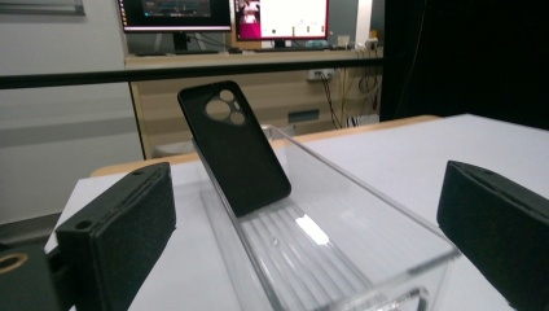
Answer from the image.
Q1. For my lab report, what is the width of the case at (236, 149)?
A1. 7.9cm.

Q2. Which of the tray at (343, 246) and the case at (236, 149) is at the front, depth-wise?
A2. The tray.

